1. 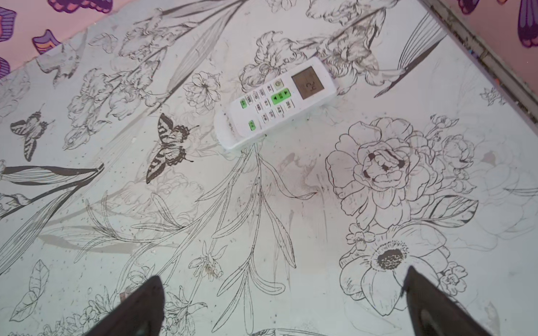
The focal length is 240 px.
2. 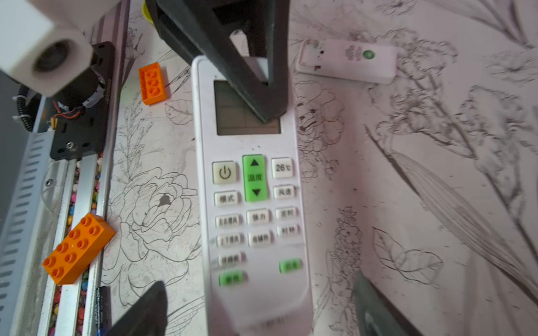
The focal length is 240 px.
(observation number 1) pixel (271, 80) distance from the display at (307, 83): 4.5 cm
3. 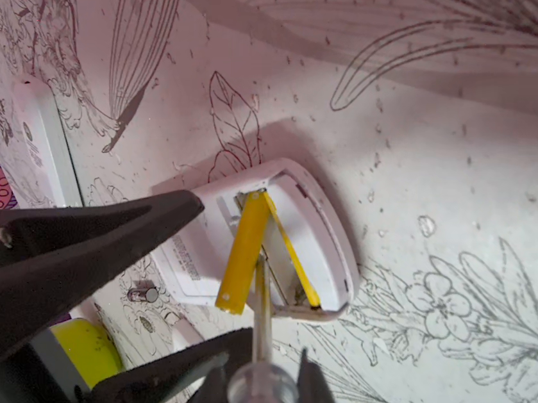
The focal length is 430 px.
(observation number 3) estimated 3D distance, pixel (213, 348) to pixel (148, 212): 6.3 cm
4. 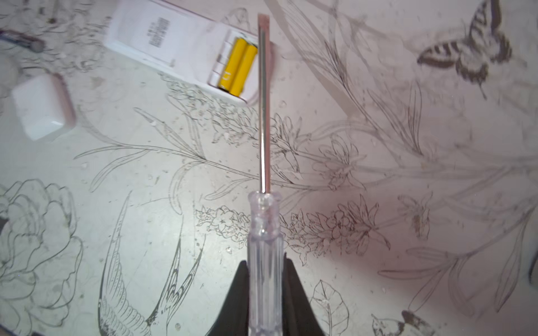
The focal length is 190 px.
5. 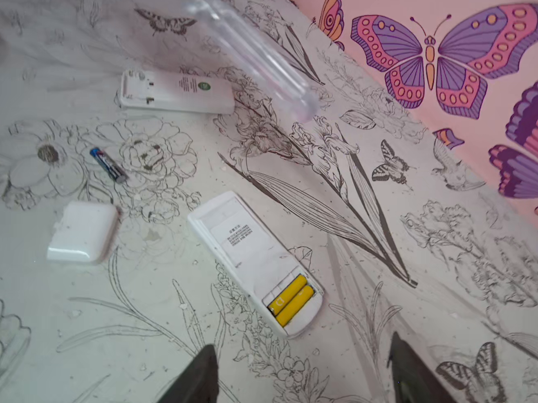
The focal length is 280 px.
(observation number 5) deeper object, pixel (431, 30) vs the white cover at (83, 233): pixel (431, 30)
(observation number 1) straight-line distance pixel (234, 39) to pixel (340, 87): 17.1 cm
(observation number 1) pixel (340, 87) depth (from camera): 28.1 cm
